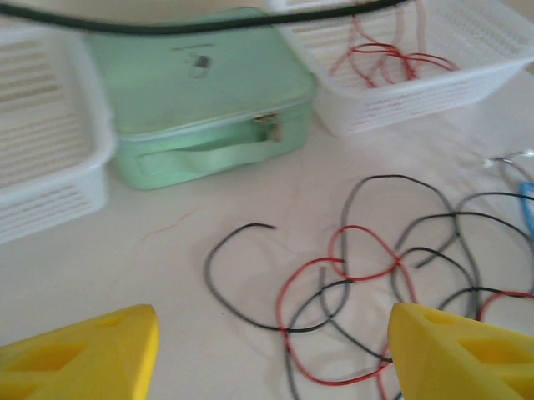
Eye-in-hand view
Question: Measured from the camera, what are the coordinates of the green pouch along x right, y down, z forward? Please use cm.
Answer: (-6.6, -10.3, 35.4)

